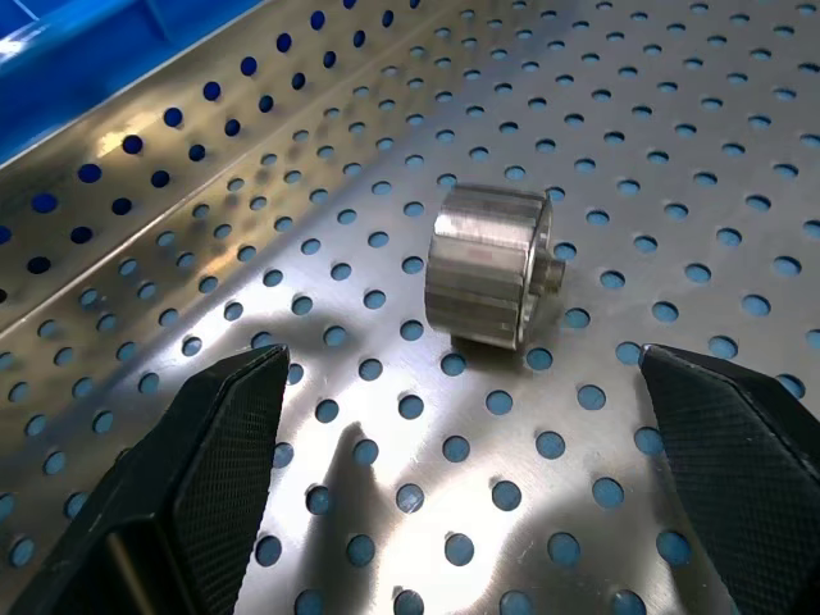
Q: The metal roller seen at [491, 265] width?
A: 1.3 inches
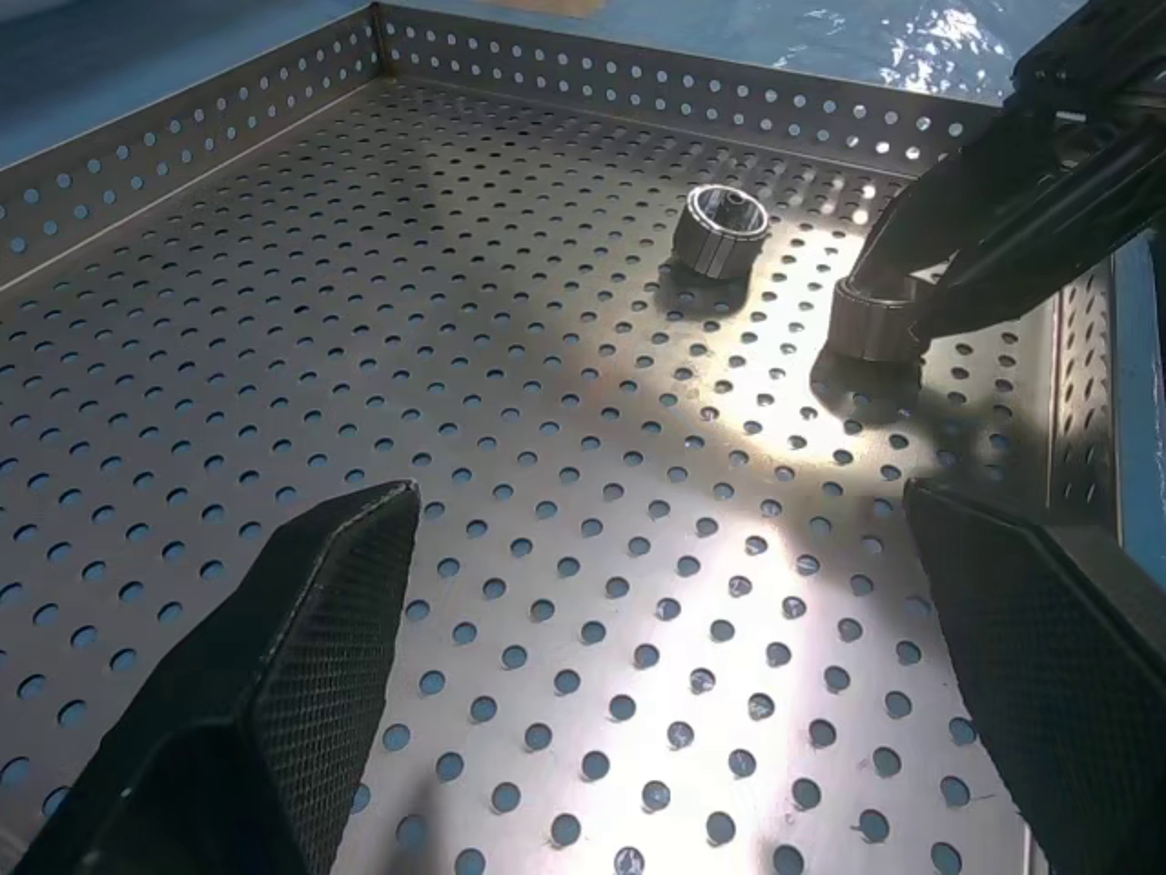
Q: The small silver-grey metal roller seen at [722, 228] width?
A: 1.3 inches
